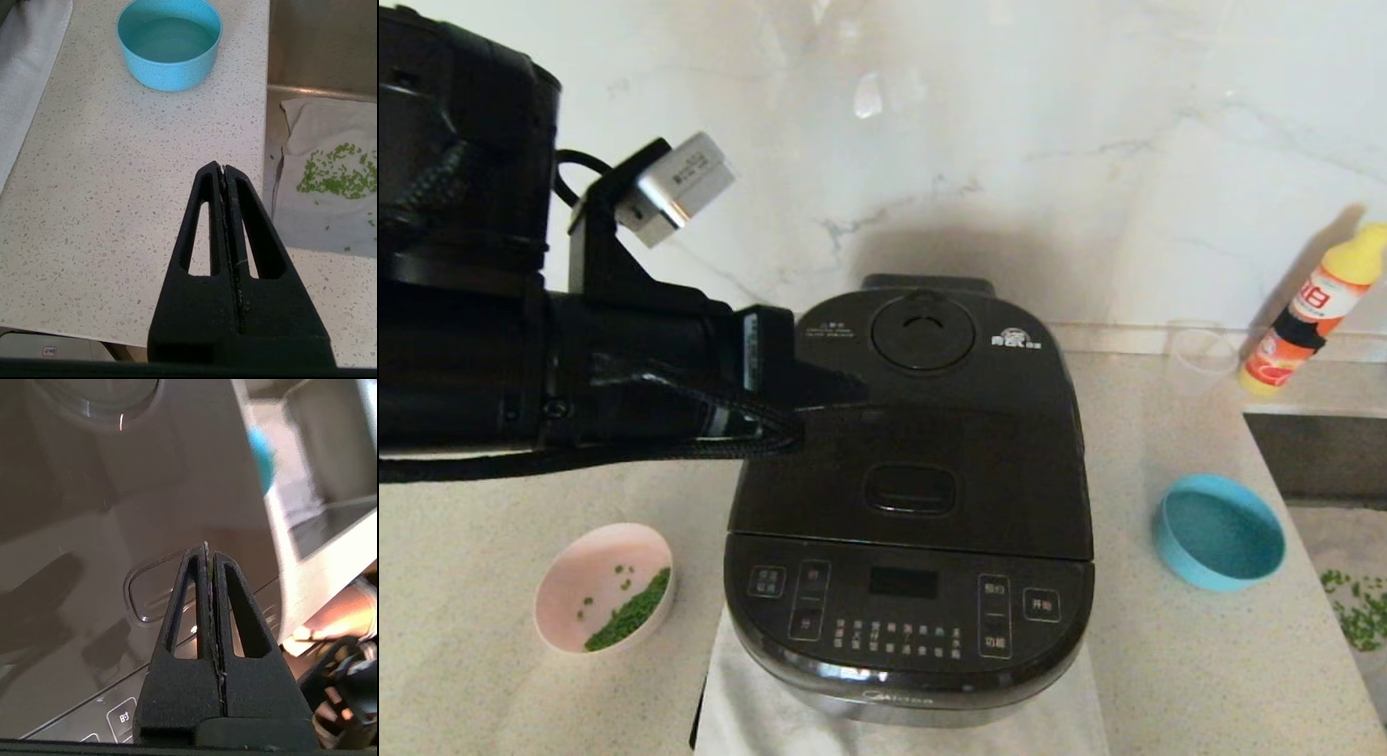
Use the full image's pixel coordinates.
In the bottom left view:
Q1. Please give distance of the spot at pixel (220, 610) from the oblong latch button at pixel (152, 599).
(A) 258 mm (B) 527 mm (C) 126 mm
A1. C

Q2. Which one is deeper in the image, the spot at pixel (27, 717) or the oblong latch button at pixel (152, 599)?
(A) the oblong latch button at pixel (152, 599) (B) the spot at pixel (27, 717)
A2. A

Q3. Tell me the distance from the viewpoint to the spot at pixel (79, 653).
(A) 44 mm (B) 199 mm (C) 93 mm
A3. B

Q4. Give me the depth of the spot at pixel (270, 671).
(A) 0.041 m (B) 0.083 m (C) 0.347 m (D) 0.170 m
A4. B

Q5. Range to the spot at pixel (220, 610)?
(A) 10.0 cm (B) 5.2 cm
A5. A

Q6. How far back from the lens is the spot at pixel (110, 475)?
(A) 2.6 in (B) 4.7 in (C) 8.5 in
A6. C

